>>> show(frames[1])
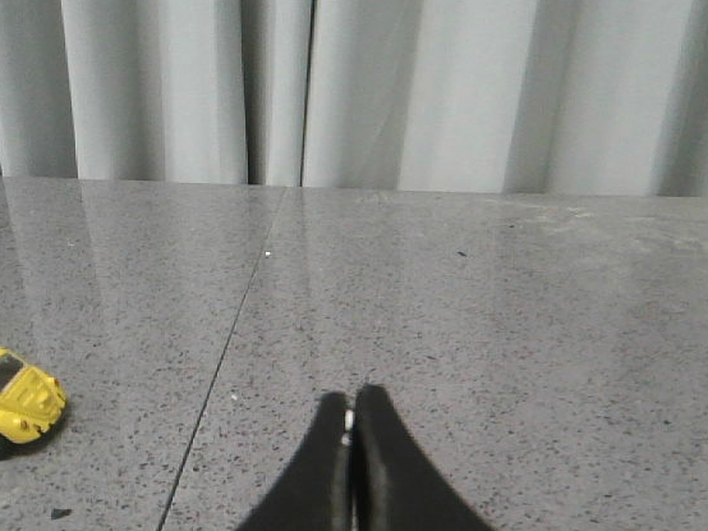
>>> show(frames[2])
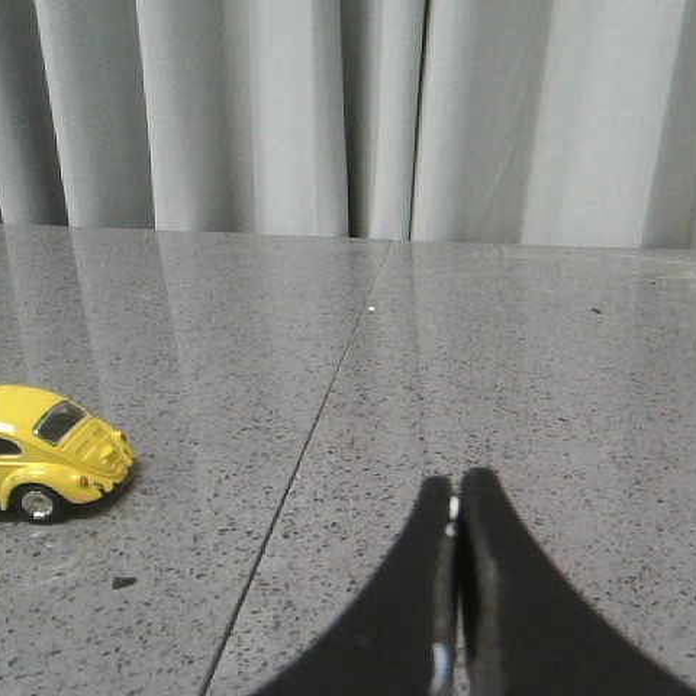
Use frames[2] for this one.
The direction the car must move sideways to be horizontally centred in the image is right.
